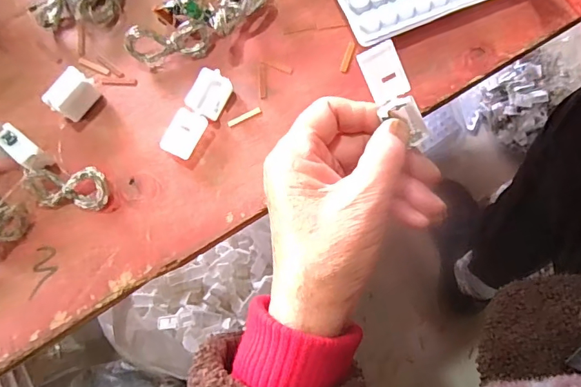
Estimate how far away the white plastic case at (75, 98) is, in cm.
27.8
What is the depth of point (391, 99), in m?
0.24
